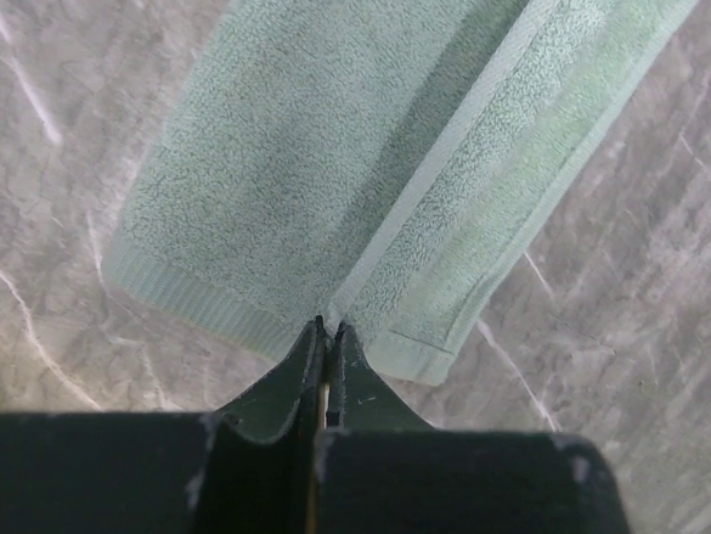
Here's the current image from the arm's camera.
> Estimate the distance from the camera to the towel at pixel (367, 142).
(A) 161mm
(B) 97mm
A
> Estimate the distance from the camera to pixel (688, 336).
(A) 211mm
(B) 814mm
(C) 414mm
A
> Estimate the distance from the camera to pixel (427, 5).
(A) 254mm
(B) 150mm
B
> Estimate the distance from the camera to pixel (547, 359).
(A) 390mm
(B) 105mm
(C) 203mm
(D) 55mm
C
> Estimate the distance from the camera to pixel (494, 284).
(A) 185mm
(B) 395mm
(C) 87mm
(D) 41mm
A
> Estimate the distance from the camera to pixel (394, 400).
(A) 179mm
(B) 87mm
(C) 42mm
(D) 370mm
B
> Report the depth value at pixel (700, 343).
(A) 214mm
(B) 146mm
A
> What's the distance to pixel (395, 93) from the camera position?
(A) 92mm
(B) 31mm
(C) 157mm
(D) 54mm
C
